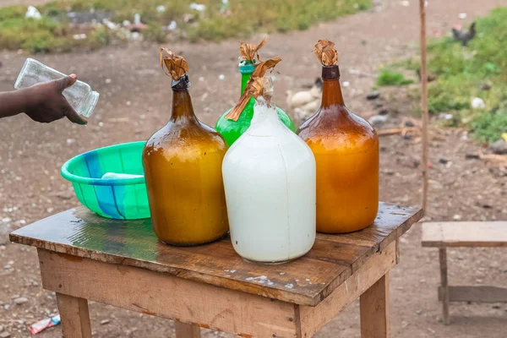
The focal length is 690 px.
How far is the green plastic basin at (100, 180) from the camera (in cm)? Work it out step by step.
Endpoints: (61, 175), (144, 176)
Physical size ≈ 23.6 cm
Size in the image = sqrt((144 - 61)^2 + (176 - 175)^2) = 83 px
Depth = focal length * physical size / size in the image = 690 * 23.6 / 83 = 196.2 cm
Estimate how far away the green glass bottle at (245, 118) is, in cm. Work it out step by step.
Endpoints: (244, 60), (292, 130)
Physical size ≈ 23.4 cm
Size in the image = sqrt((292 - 244)^2 + (130 - 60)^2) = 85 px
Depth = focal length * physical size / size in the image = 690 * 23.4 / 85 = 190.0 cm
